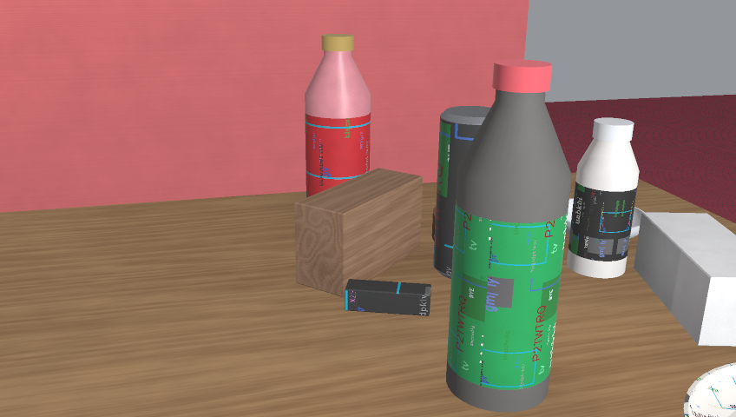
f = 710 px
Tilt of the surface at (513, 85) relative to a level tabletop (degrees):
90
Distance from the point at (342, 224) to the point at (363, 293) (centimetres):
5.2
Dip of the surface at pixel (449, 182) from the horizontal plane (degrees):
90
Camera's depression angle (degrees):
19
